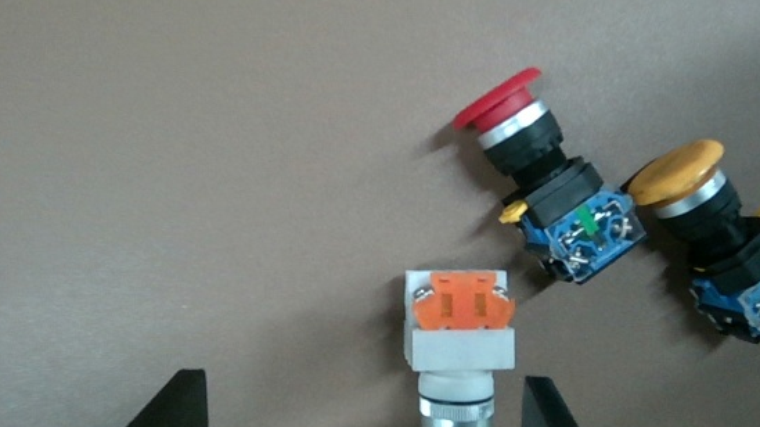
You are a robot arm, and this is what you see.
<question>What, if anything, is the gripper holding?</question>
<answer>Nothing, its fingers are open</answer>
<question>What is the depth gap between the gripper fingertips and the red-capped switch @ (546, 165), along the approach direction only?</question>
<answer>3.8 cm</answer>
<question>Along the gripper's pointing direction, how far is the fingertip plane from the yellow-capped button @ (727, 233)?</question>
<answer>3.8 cm</answer>
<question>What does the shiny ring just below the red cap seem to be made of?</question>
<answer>Silvery metal</answer>
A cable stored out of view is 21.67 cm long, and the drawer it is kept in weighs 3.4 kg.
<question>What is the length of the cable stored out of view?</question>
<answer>The cable is 21.67 cm long.</answer>
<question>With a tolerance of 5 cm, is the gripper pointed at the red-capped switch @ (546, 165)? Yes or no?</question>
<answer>No</answer>
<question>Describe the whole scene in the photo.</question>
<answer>Three push-button or switch-like parts lie on a plain brownish-grey surface. Two on the right have mushroom-shaped caps, one red and one yellow-orange, with black and blue bodies, while a whitish part with an orange piece sits at the bottom. Two dark gripper tips show at the bottom edge.</answer>
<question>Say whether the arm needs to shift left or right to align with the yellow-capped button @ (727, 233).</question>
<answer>Right</answer>
